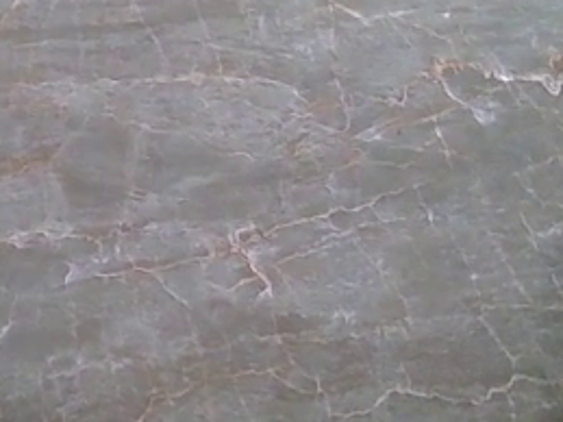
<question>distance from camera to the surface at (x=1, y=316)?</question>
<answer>19.8 centimeters</answer>
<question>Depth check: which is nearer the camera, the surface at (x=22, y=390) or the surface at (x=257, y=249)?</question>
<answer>the surface at (x=22, y=390)</answer>
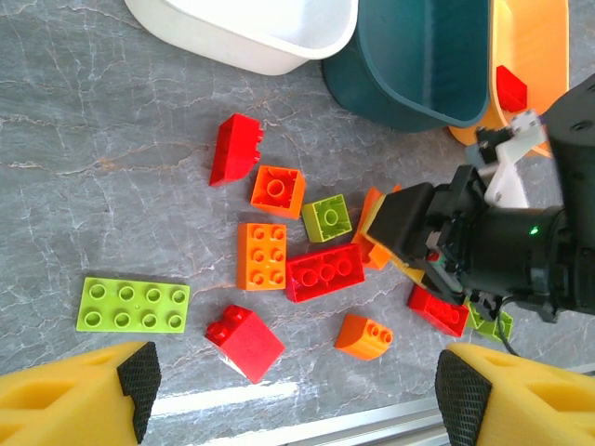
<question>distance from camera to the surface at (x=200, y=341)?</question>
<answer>25.6 centimeters</answer>
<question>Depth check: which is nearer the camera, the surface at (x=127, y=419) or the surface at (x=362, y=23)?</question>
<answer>the surface at (x=127, y=419)</answer>
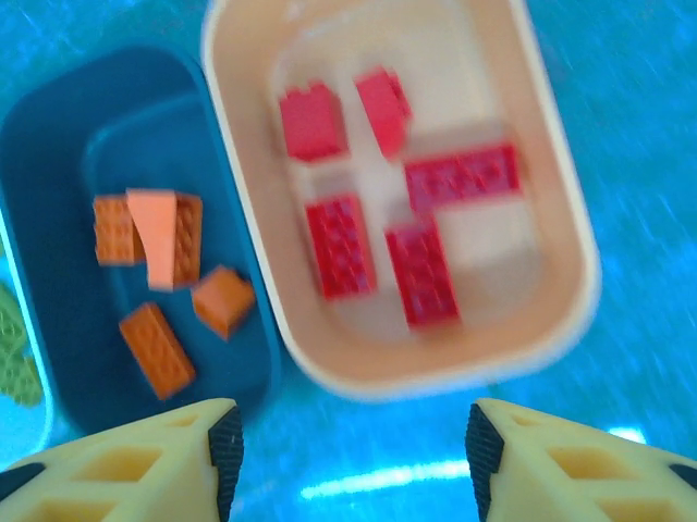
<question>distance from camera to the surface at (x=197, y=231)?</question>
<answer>29.9 centimeters</answer>
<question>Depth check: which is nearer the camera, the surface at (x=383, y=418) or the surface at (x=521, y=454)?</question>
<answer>the surface at (x=521, y=454)</answer>
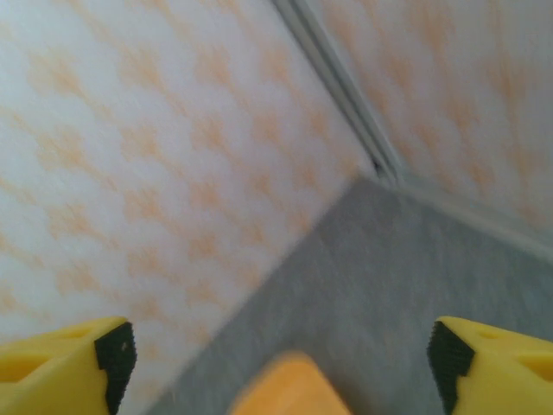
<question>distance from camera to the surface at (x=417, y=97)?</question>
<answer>43.8 centimeters</answer>
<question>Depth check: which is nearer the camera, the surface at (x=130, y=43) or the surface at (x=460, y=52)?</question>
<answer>the surface at (x=460, y=52)</answer>
